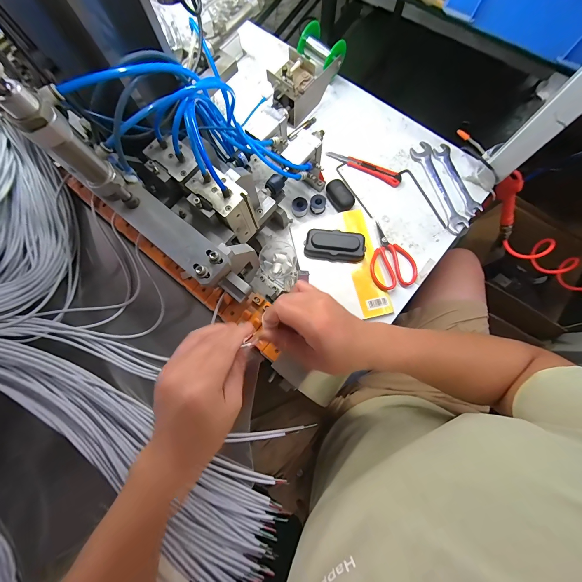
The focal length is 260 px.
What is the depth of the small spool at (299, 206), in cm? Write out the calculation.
Edges: (299, 196), (299, 217)
Actual size across the line of sight ≈ 4.0 cm
Apparent size = 217 - 196 = 21 px
Depth = focal length * actual size / apparent size = 260 * 4.0 / 21 = 49.5 cm
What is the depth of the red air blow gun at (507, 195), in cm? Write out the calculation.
Edges: (516, 170), (501, 226)
Actual size across the line of sight ≈ 12.5 cm
Apparent size = sqrt((516 - 501)^2 + (226 - 170)^2) = 58 px
Depth = focal length * actual size / apparent size = 260 * 12.5 / 58 = 56.0 cm
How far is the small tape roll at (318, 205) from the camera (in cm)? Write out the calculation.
Edges: (317, 193), (317, 215)
Actual size across the line of sight ≈ 4.1 cm
Apparent size = 215 - 193 = 22 px
Depth = focal length * actual size / apparent size = 260 * 4.1 / 22 = 48.5 cm
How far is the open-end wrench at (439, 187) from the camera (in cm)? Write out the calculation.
Edges: (419, 143), (464, 228)
Actual size across the line of sight ≈ 18.9 cm
Apparent size = sqrt((464 - 419)^2 + (228 - 143)^2) = 96 px
Depth = focal length * actual size / apparent size = 260 * 18.9 / 96 = 51.2 cm
